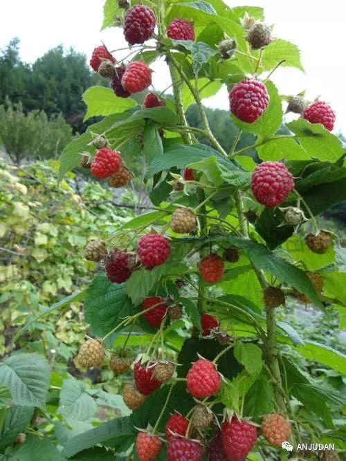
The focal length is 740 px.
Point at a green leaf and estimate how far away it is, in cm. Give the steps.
Pixel: (276, 266)
Edges: (216, 237), (322, 305)
Apparent size = √((322 - 216)² + (305 - 237)²) = 126 px
True size ≈ 6.1 cm
Depth = focal length · true size / apparent size = 740 · 6.1 / 126 = 35.8 cm
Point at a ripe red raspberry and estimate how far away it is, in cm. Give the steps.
Pixel: (271, 183)
Edges: (270, 206), (273, 162)
Apparent size = √((273 - 270)² + (206 - 162)²) = 44 px
True size ≈ 2.1 cm
Depth = focal length · true size / apparent size = 740 · 2.1 / 44 = 35.3 cm
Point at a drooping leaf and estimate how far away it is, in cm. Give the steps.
Pixel: (106, 305)
Edges: (102, 336), (105, 275)
Apparent size = √((105 - 102)² + (336 - 275)²) = 61 px
True size ≈ 3.4 cm
Depth = focal length · true size / apparent size = 740 · 3.4 / 61 = 41.2 cm
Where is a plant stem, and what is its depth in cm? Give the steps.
Pixel: (164, 407)
Edges: (153, 433), (174, 381)
Apparent size = √((174 - 153)² + (433 - 381)²) = 56 px
True size ≈ 2.9 cm
Depth = focal length · true size / apparent size = 740 · 2.9 / 56 = 38.3 cm
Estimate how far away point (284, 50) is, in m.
0.435
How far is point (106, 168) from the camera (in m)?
0.391
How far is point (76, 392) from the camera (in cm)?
51.8
